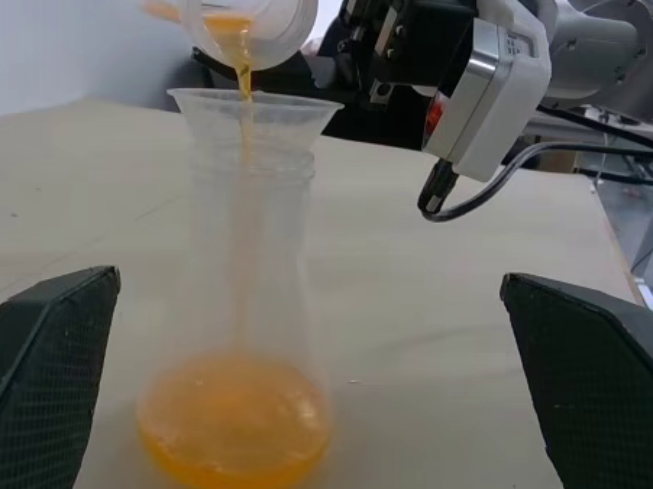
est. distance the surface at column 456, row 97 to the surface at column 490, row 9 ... 3.3 cm
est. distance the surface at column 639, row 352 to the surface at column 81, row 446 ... 7.5 cm
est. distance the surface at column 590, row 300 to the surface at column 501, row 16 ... 14.4 cm
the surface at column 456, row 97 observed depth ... 19.5 cm
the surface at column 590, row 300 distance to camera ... 8.1 cm
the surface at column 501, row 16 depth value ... 19.6 cm
